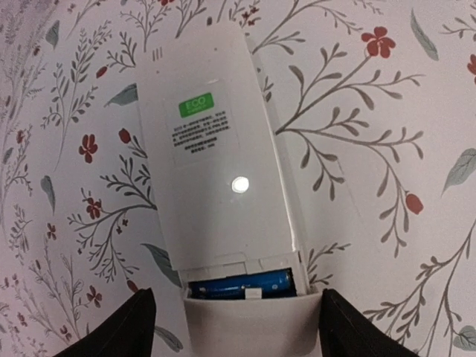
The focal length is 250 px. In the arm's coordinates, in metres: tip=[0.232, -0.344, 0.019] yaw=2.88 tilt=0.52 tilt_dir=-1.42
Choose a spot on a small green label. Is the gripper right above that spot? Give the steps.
Small green label: at (201, 103)
Spot straight below the gripper: (236, 305)
Error right in the image ≈ -0.015 m
Error up in the image ≈ 0.081 m
Image right, in the arm's axes = (cos(yaw), sin(yaw)) = (cos(2.88), sin(2.88)) = (-0.966, 0.259)
Image up, in the arm's axes = (-sin(yaw), cos(yaw)) = (-0.259, -0.966)
Move = error right × image right + error up × image up = -0.015 × (-0.966, 0.259) + 0.081 × (-0.259, -0.966) = (-0.006, -0.082) m
Target = tip + move = (0.232, -0.344) + (-0.006, -0.082) = (0.226, -0.426) m
Distance to move = √((-0.006)² + (-0.082)²) = 0.082 m
Lined up (within 0.02 m)? 0.082 ≥ 0.02, so no
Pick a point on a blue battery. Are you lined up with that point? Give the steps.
Blue battery: at (277, 284)
Spot straight below the gripper: (236, 305)
Error right in the image ≈ 0.015 m
Error up in the image ≈ 0.009 m
Image right, in the arm's axes = (cos(yaw), sin(yaw)) = (cos(2.88), sin(2.88)) = (-0.966, 0.259)
Image up, in the arm's axes = (-sin(yaw), cos(yaw)) = (-0.259, -0.966)
Move = error right × image right + error up × image up = 0.015 × (-0.966, 0.259) + 0.009 × (-0.259, -0.966) = (-0.017, -0.005) m
Target = tip + move = (0.232, -0.344) + (-0.017, -0.005) = (0.215, -0.349) m
Distance to move = √((-0.017)² + (-0.005)²) = 0.018 m
Lined up (within 0.02 m)? 0.018 < 0.02, so yes
